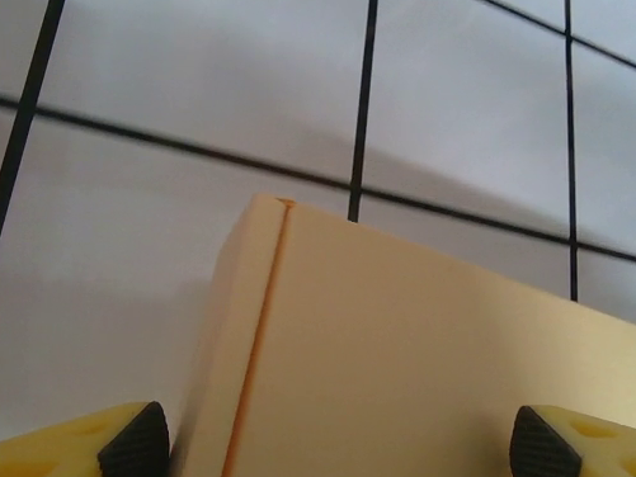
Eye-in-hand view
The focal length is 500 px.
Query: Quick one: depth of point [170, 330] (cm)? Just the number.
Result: 14.1
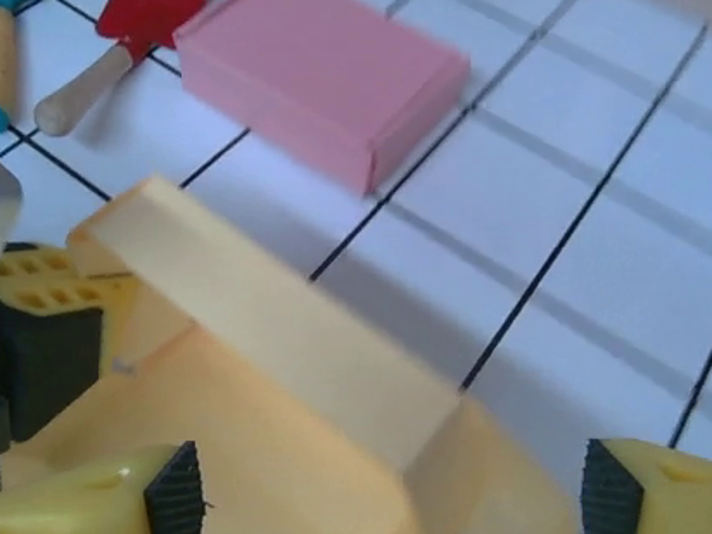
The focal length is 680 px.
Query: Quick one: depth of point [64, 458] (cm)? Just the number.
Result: 31.9
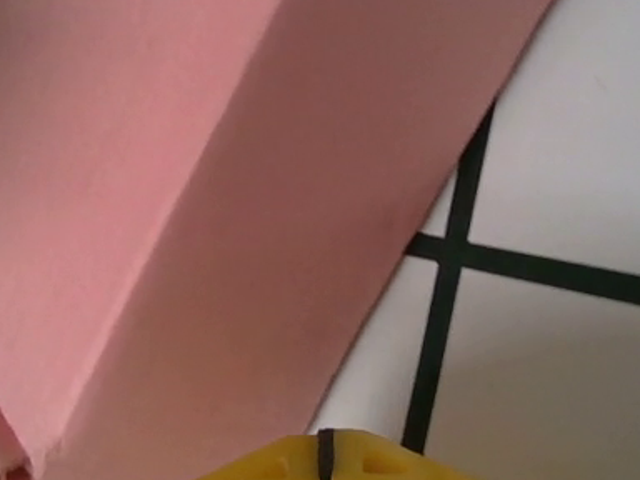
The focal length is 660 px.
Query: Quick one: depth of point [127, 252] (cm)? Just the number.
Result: 7.8
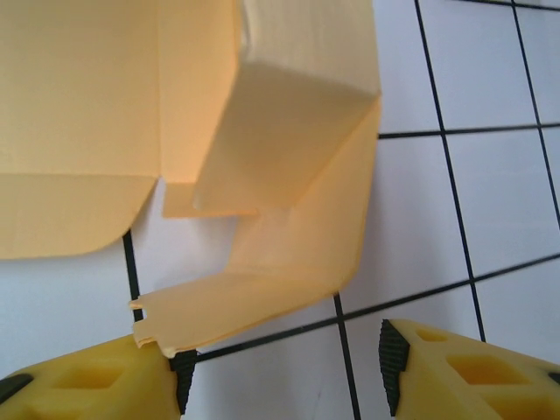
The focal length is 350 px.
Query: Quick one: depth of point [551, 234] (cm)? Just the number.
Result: 25.7
